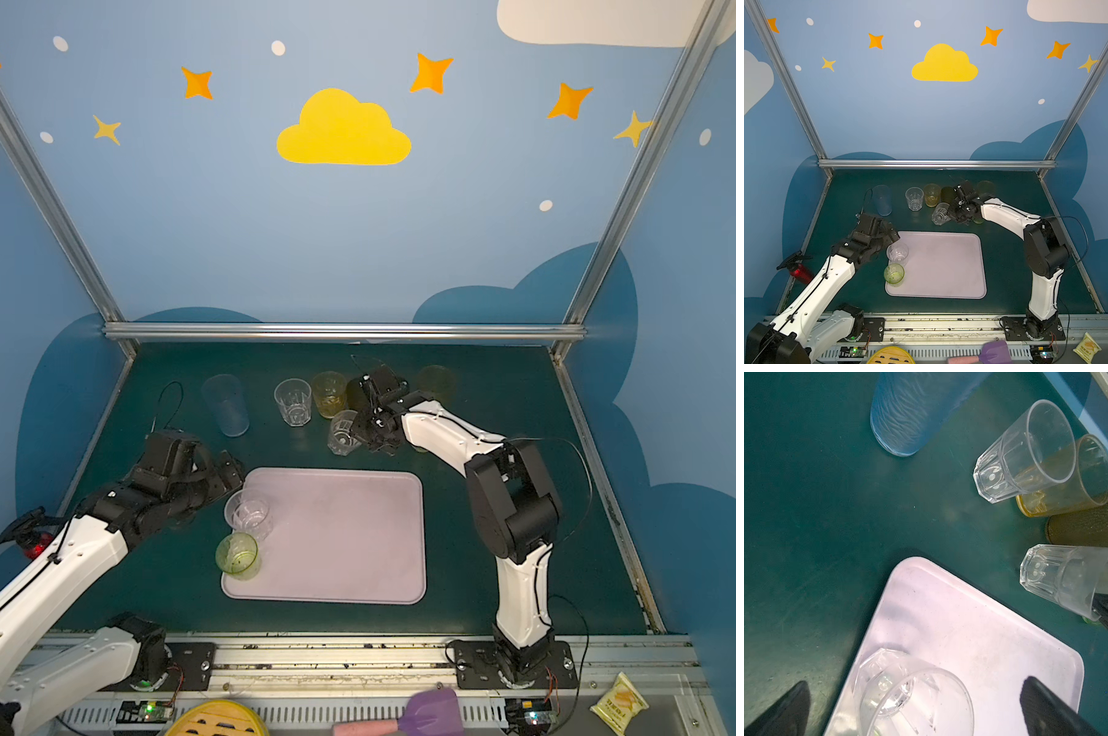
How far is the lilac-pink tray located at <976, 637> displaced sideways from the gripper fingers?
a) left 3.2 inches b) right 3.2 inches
b)

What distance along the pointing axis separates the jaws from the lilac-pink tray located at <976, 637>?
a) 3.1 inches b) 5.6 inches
b)

